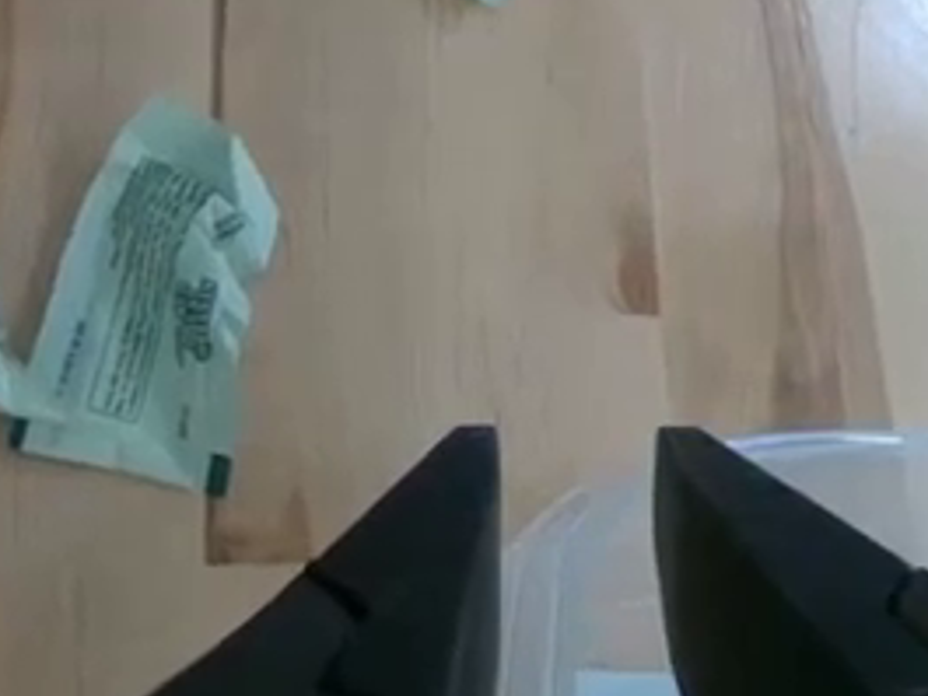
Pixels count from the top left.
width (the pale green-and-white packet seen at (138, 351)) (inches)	1
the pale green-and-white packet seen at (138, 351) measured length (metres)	0.06
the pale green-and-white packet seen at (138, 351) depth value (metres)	0.17
